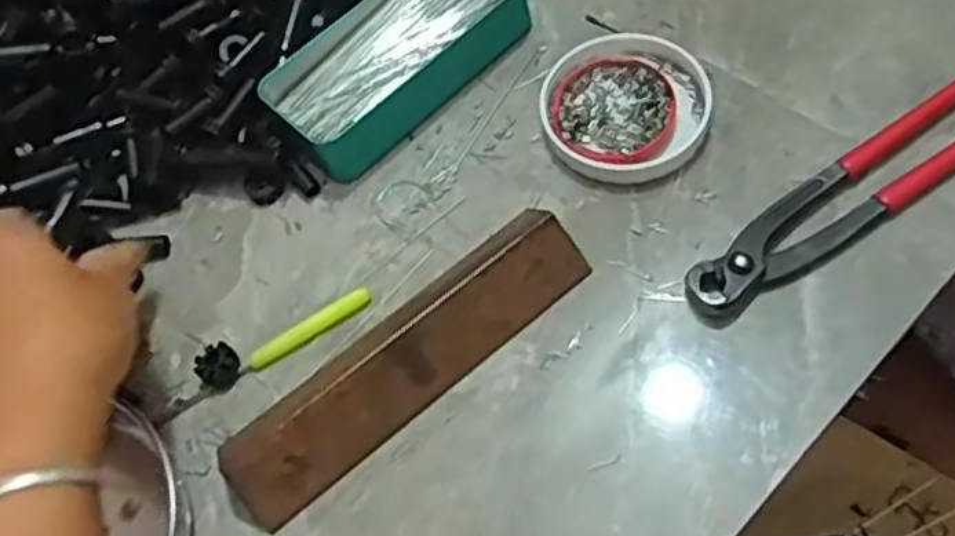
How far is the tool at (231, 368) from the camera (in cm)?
42.5
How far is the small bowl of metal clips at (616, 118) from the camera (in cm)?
48.9
